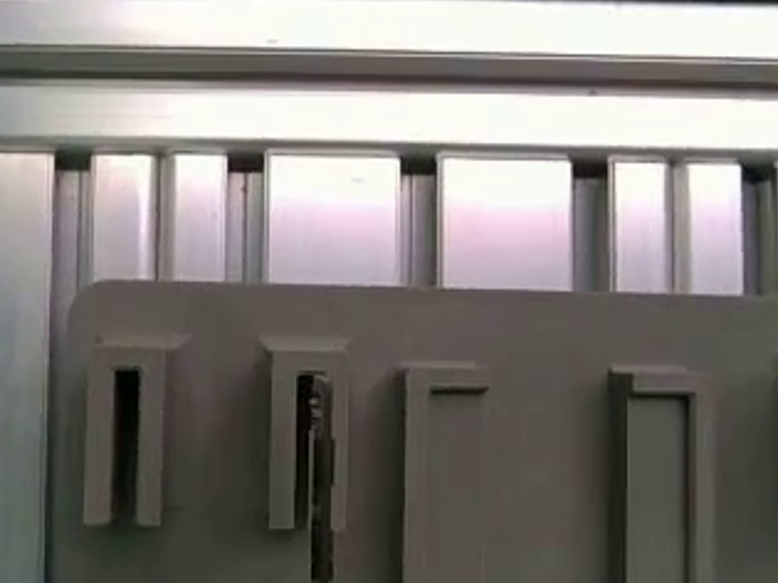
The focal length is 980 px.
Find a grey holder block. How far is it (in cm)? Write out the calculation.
Pixel: (660, 408)
Edges: (611, 511), (712, 511)
Size in the image = 712 - 611 = 101 px
Real size ≈ 2.0 cm
Distance from the camera = focal length · real size / size in the image = 980 · 2.0 / 101 = 19.4 cm
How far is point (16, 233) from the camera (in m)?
0.22
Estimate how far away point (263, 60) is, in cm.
22.2
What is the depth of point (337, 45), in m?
0.22
